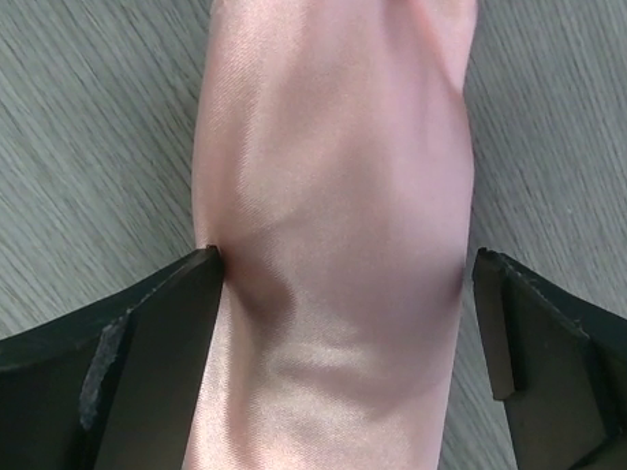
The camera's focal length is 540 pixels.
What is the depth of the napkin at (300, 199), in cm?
14.1
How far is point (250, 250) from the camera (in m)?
0.135
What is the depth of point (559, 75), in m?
0.158
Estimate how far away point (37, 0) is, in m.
0.131
